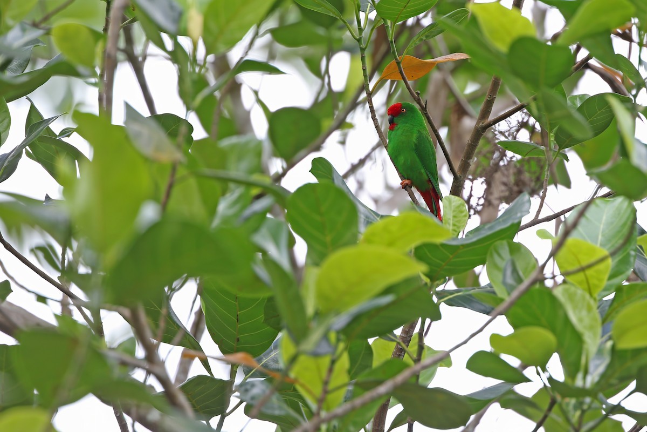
**Question:** What depth would a depth sensor at the camera report for the large green leaf located at column 180, row 261?
**Answer:** 65.0 centimetres

**Question:** Where along the depth axis is the dark green leaf located at column 472, row 243, counting from the camera?
**Answer:** 79.6 centimetres

**Question:** Is the yellow leaf located at column 416, row 67 in front of the surface at column 136, row 260, as seen from the camera?
**Answer:** no

**Question:** The thin twig located at column 559, row 213 — depth?
**Answer:** 106.8 centimetres

**Question:** Which is closer to the camera if you compare the surface at column 0, row 36 and the surface at column 102, row 140?
**Answer:** the surface at column 102, row 140

**Question:** Estimate how far from the lens the surface at column 408, row 345 is.
**Answer:** 98.4 centimetres

